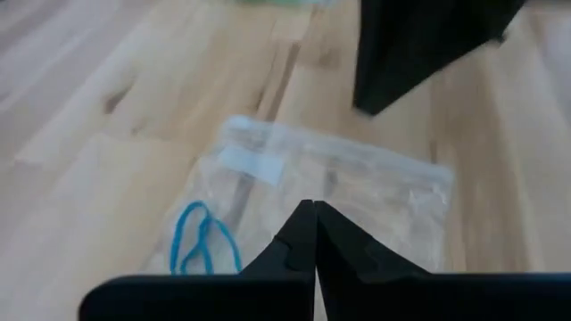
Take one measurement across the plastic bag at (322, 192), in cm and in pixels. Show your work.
Physical size ≈ 17.6 cm
Edge pixels: (182, 194), (450, 192)
Size in pixels = sqrt((450 - 182)^2 + (194 - 192)^2) = 268 px
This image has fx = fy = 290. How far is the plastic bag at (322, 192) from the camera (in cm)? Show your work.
Depth = focal length * physical size / size in pixels = 290 * 17.6 / 268 = 19.0 cm
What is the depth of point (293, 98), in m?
0.24
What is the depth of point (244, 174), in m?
0.20
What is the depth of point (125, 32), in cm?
29.2
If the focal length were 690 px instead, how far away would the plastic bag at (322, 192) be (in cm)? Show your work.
Depth = focal length * physical size / size in pixels = 690 * 17.6 / 268 = 45.3 cm
